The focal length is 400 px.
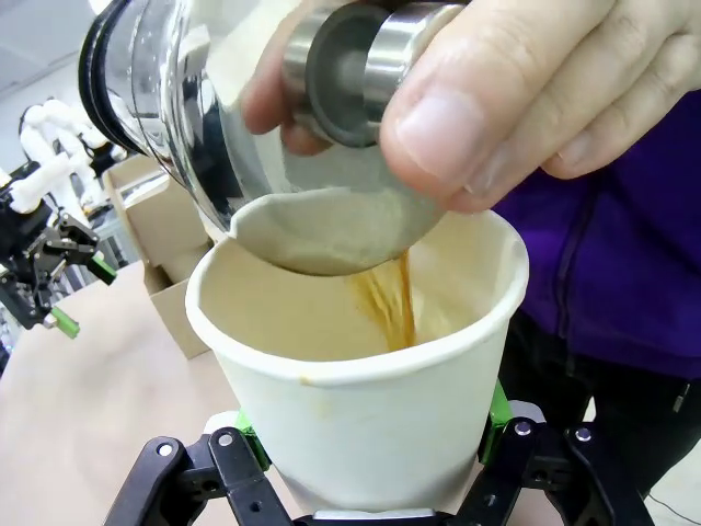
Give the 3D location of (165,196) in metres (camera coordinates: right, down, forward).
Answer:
(-0.216, -0.089, 0.430)

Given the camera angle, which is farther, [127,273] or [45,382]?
[127,273]

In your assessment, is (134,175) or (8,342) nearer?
(134,175)

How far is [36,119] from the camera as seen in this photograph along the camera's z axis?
4.596 feet

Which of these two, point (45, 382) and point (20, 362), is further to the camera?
point (20, 362)

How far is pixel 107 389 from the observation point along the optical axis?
406 millimetres

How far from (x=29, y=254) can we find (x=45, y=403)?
220 mm

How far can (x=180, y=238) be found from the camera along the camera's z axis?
0.462m

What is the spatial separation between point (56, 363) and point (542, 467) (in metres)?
0.640

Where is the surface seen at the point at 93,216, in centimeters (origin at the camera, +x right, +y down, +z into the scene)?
(-149.4, -32.7, 198.7)

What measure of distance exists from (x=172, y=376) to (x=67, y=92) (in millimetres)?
6305

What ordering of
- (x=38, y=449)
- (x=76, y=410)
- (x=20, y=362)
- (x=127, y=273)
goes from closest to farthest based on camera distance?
(x=38, y=449) < (x=76, y=410) < (x=20, y=362) < (x=127, y=273)

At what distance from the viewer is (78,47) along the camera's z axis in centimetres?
409.0

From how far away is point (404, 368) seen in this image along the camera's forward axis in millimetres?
62

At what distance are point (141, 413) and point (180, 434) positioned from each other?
0.225 feet

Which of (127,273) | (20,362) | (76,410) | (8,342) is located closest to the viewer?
(76,410)

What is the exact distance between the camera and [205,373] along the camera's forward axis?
0.401 metres

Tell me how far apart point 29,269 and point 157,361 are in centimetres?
18.9

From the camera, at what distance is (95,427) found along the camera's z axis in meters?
0.350

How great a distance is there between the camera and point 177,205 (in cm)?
44.3

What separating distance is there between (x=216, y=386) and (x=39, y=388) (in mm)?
319

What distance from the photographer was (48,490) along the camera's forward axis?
0.277m

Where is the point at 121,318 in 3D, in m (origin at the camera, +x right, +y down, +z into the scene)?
(-0.357, 0.071, 0.553)
